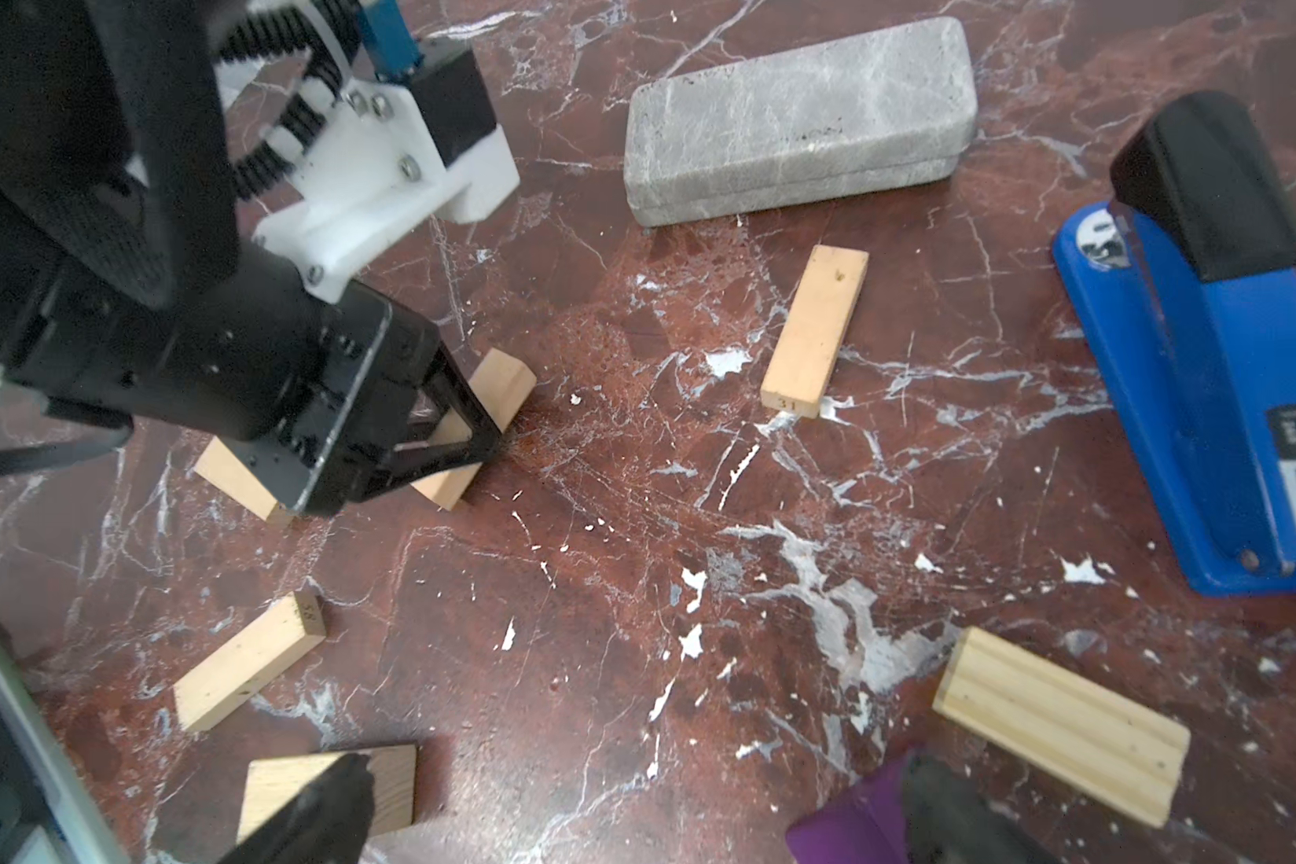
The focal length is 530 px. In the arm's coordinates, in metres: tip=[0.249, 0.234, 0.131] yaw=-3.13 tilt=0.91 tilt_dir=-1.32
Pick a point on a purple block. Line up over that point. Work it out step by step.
Purple block: at (851, 850)
Going straight down, the gripper lands at: (718, 748)
Gap right in the picture ≈ 0.042 m
Gap up in the picture ≈ -0.025 m
Picture right, in the arm's axes = (cos(yaw), sin(yaw)) = (cos(-3.13), sin(-3.13)) = (-1.000, -0.012)
Picture up, in the arm's axes = (-sin(yaw), cos(yaw)) = (0.012, -1.000)
Move = gap right * picture right + gap up * picture up = 0.042 * (-1.000, -0.012) + (-0.025) * (0.012, -1.000) = (-0.042, 0.024) m
Goal = tip + move = (0.249, 0.234) + (-0.042, 0.024) = (0.207, 0.258) m
Distance to move = sqrt((-0.042)^2 + 0.024^2) = 0.048 m
Lined up to begin with (within 0.02 m)? 0.048 >= 0.02, so no
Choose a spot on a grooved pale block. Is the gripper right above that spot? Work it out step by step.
Grooved pale block: at (1063, 728)
Going straight down, the gripper lands at: (718, 748)
Gap right in the picture ≈ 0.110 m
Gap up in the picture ≈ 0.006 m
Picture right, in the arm's axes = (cos(yaw), sin(yaw)) = (cos(-3.13), sin(-3.13)) = (-1.000, -0.012)
Picture up, in the arm's axes = (-sin(yaw), cos(yaw)) = (0.012, -1.000)
Move = gap right * picture right + gap up * picture up = 0.110 * (-1.000, -0.012) + 0.006 * (0.012, -1.000) = (-0.110, -0.007) m
Goal = tip + move = (0.249, 0.234) + (-0.110, -0.007) = (0.139, 0.227) m
Distance to move = sqrt((-0.110)^2 + (-0.007)^2) = 0.110 m
Lined up (within 0.02 m)? 0.110 >= 0.02, so no
